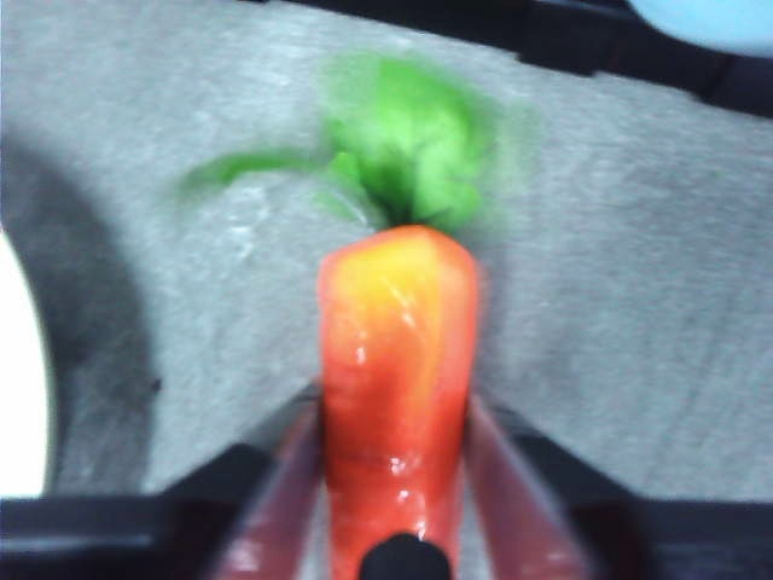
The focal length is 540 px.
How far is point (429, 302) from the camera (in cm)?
11.4
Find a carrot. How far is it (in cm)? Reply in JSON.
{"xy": [395, 399], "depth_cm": 11.4}
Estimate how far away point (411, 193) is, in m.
0.156
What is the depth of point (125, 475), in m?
0.148
